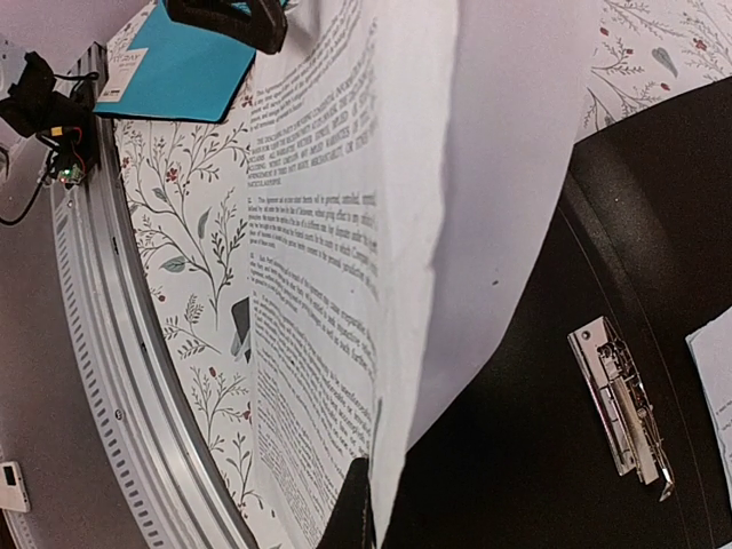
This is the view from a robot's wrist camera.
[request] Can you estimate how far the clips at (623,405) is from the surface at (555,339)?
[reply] Roughly 6.3 cm.
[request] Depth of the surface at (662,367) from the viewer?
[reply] Roughly 19.0 cm.
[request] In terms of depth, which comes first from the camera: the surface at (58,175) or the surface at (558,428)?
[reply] The surface at (558,428).
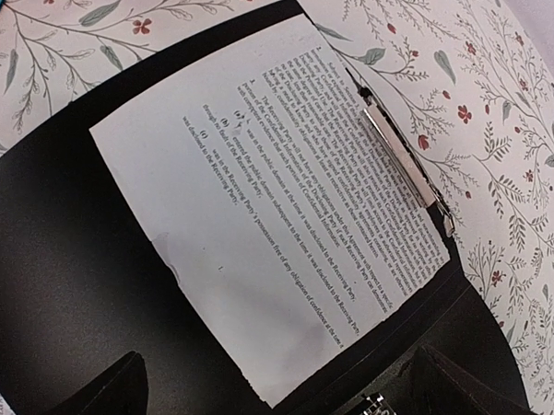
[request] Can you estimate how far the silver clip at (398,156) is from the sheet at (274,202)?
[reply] Roughly 7.7 cm.
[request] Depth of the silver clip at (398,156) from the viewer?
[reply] Roughly 17.1 cm.
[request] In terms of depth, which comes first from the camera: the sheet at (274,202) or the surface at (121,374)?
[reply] The surface at (121,374).
